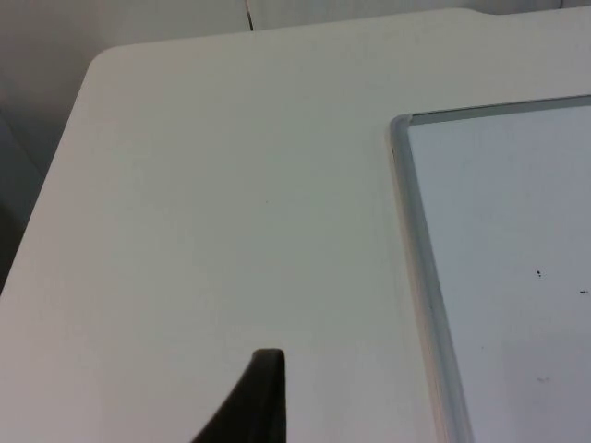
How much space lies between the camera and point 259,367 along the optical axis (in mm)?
108

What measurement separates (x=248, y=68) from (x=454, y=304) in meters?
0.386

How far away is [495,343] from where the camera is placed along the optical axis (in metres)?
0.409

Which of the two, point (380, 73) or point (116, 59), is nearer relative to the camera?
point (380, 73)

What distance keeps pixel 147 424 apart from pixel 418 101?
0.409 metres

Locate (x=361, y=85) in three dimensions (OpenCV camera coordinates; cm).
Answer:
(6.9, -16.1, 62.6)

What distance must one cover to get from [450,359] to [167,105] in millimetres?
418

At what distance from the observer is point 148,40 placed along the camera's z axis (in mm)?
728

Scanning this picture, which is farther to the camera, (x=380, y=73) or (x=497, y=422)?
(x=380, y=73)

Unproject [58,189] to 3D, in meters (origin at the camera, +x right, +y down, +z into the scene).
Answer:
(-0.239, -0.042, 0.566)

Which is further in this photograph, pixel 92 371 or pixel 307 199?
pixel 307 199

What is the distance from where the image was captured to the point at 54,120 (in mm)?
816

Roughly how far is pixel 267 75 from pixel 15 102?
379mm

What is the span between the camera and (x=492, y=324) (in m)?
0.419

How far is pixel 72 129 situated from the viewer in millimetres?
629

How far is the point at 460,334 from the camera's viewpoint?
41.6 cm

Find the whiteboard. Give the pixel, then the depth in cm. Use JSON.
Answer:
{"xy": [517, 241], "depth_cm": 46.5}

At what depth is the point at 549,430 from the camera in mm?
366
